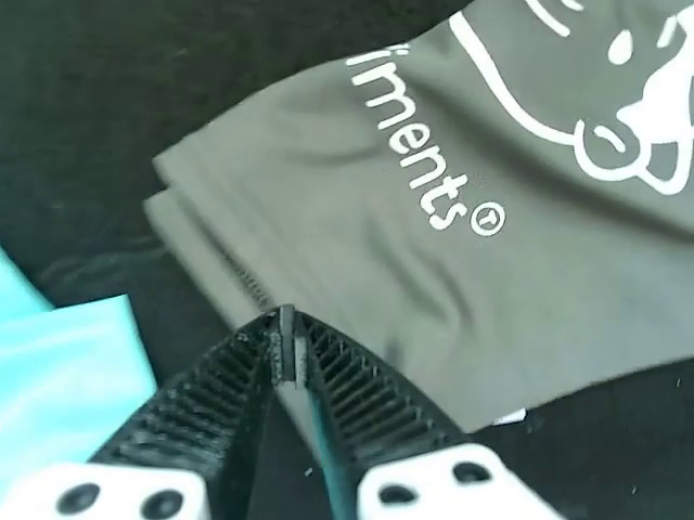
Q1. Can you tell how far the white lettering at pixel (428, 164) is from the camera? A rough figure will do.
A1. Roughly 7 in from the viewpoint.

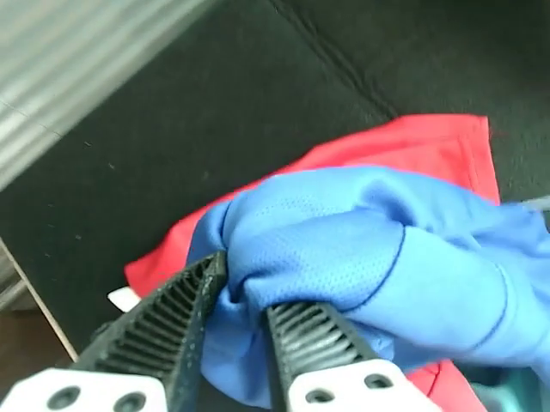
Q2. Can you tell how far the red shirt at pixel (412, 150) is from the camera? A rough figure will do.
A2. Roughly 10 in from the viewpoint.

